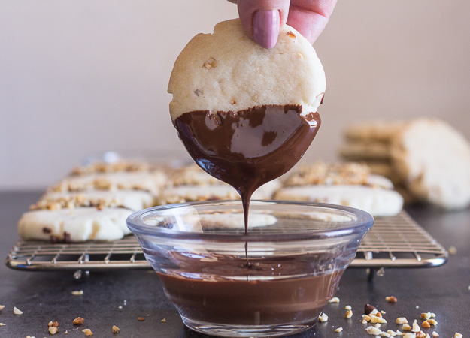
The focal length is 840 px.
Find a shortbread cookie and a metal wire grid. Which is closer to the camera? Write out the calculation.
Shortbread cookie: at (245, 73), depth ≈ 36.3 cm
Metal wire grid: at (128, 253), depth ≈ 46.5 cm
Comparison: 36.3 < 46.5
Closer to the camera: shortbread cookie
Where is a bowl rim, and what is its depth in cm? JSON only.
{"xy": [295, 236], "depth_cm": 34.1}
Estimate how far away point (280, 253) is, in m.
0.350
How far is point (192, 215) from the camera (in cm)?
41.4
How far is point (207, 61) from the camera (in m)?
0.367
